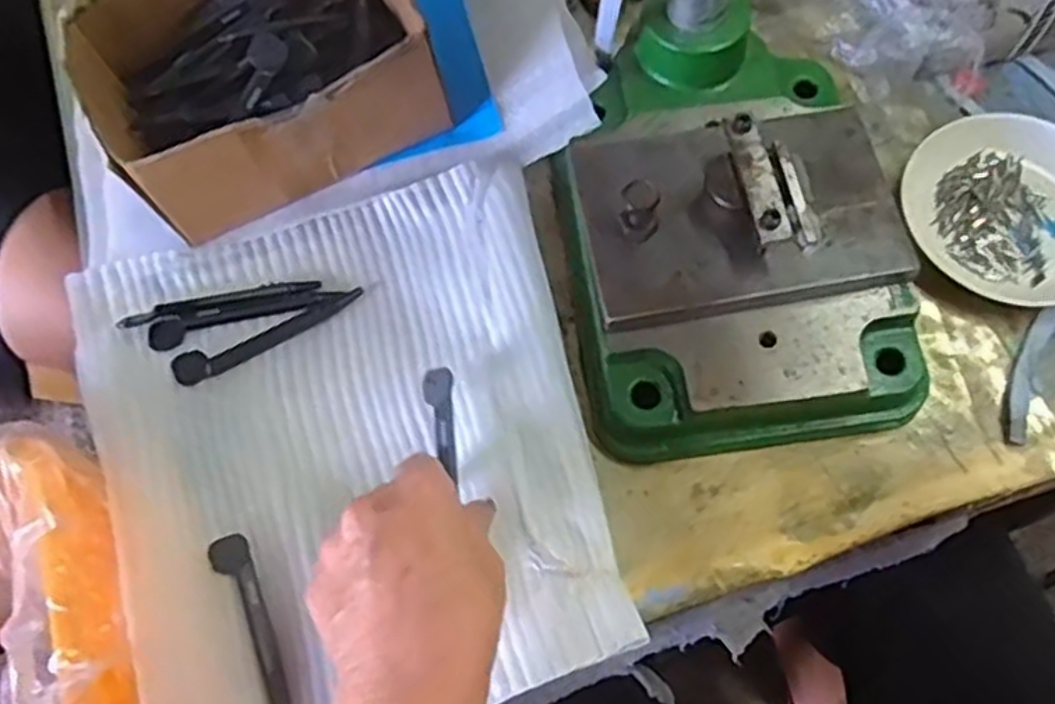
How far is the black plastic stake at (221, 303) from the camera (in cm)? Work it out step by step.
Edge pixels: (120, 328), (324, 290)
Real span ≈ 10.6 cm
Apparent span = sqrt((324 - 120)^2 + (328 - 290)^2) = 208 px
Focal length ≈ 860 px
Depth = focal length * real span / apparent span = 860 * 10.6 / 208 = 43.8 cm
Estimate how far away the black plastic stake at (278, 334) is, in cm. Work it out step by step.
Edge pixels: (173, 376), (362, 295)
Real span ≈ 10.5 cm
Apparent span = sqrt((362 - 173)^2 + (376 - 295)^2) = 206 px
Depth = focal length * real span / apparent span = 860 * 10.5 / 206 = 43.8 cm
